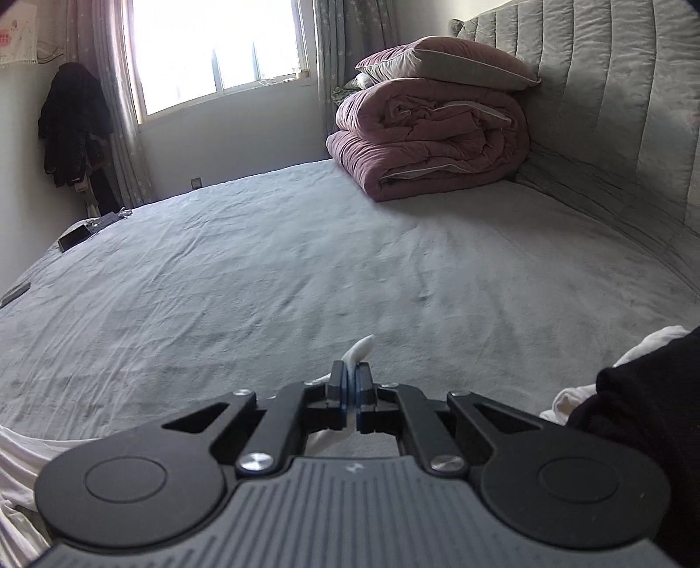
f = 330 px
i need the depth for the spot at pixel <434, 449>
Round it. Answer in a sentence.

The spot at pixel <434, 449> sits about 6 cm away.

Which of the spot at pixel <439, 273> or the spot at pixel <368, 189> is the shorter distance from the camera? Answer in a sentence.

It looks like the spot at pixel <439, 273> is nearer.

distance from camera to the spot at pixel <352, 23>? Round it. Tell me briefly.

Roughly 170 cm from the viewpoint.

